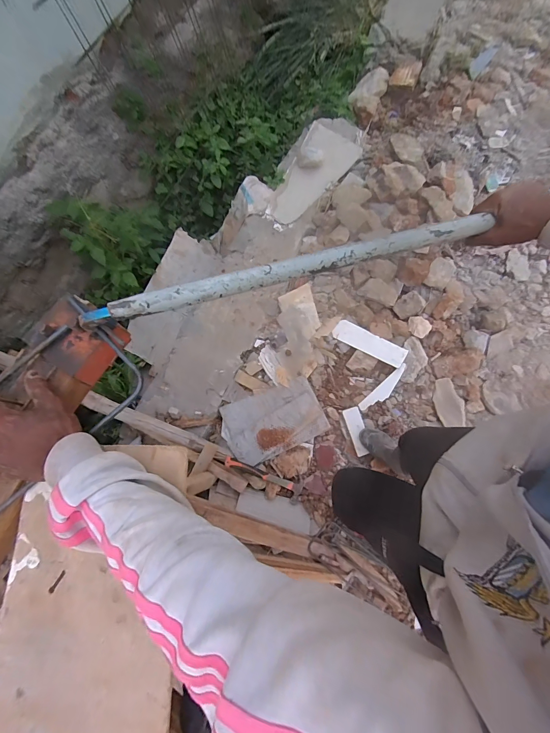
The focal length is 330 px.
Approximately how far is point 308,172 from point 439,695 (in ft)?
6.12

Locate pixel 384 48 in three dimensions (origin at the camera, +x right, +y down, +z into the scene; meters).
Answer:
(0.661, -1.931, 1.988)

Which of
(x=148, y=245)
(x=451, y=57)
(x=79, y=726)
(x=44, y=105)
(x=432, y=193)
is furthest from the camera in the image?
(x=451, y=57)

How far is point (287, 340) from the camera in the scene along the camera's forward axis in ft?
4.78

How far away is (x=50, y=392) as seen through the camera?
0.41m

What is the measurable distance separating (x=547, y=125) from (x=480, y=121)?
0.40m

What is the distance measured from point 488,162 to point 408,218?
65.9cm

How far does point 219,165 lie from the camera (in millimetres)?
1661

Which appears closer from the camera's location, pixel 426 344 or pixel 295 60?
pixel 426 344

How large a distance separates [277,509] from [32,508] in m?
1.00

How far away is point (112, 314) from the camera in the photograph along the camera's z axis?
1.340 ft

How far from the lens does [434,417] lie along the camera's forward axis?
1377 mm

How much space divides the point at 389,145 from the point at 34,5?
1.51 meters

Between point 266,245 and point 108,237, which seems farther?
point 266,245

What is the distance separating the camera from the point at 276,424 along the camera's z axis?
1393mm

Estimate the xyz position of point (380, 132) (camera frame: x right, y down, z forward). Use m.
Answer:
(0.585, -1.296, 1.820)

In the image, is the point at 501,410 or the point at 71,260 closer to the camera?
the point at 501,410

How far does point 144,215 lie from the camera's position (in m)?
1.64

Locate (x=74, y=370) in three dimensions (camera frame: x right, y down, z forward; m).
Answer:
(-0.271, 0.005, 0.442)

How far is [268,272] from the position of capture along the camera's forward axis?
441mm

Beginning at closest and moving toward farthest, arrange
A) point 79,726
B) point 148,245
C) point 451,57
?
point 79,726
point 148,245
point 451,57

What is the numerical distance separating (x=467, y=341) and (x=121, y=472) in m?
1.54

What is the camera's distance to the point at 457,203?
62.34 inches
